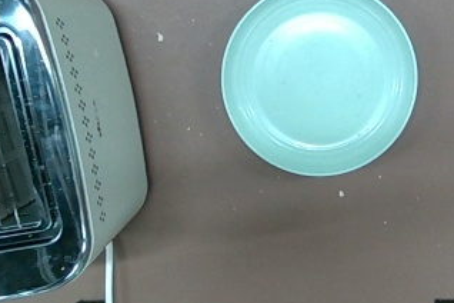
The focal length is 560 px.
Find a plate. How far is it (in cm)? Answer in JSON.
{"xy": [320, 60], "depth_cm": 57.7}
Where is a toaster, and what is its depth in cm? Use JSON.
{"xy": [22, 56], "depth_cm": 39.8}
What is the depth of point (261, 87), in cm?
57.9
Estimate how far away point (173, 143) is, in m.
0.595
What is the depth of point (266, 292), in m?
0.617
